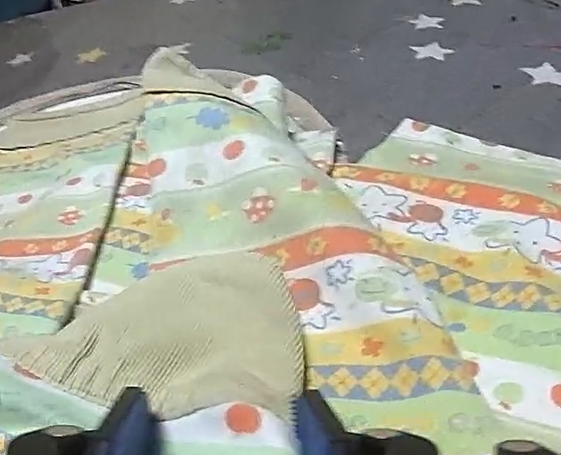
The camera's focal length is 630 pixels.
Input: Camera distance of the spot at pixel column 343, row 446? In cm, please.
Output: 9.9 centimetres.
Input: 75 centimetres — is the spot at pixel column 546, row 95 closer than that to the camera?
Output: yep
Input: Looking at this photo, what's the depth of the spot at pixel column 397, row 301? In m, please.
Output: 0.192 metres.
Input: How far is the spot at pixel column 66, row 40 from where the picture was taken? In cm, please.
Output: Its depth is about 49.8 centimetres.
